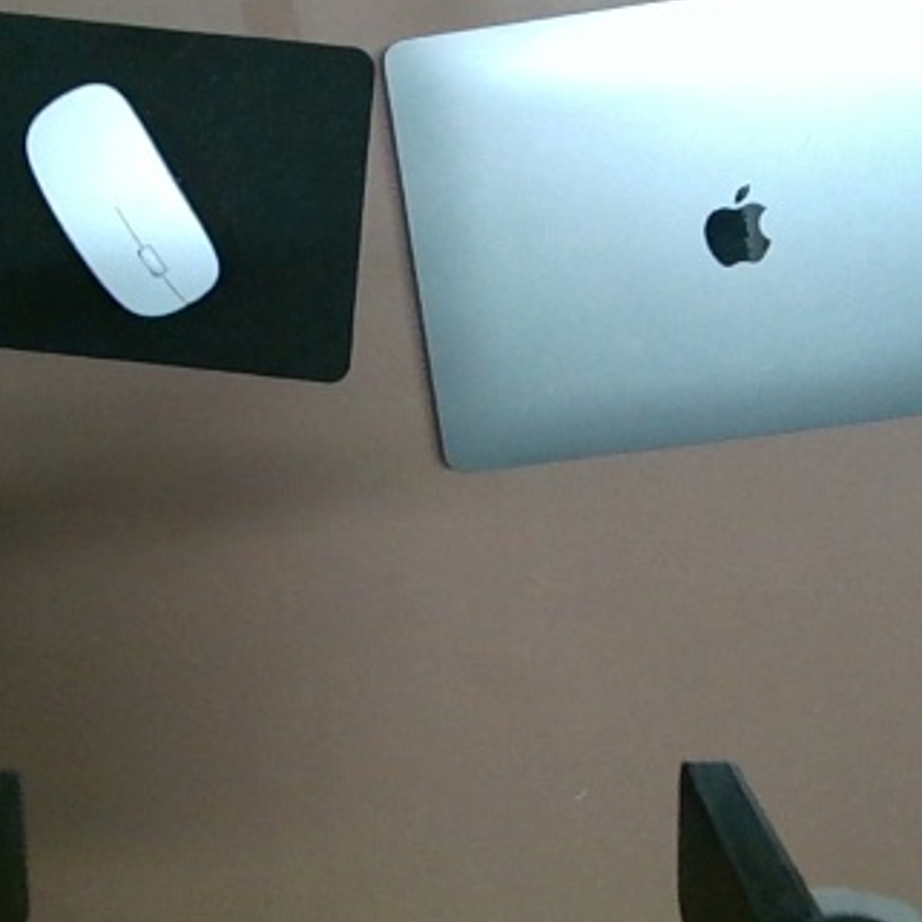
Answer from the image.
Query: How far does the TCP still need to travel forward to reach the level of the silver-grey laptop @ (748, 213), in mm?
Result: Still 369 millimeters.
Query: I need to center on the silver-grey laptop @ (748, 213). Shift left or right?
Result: Should be right.
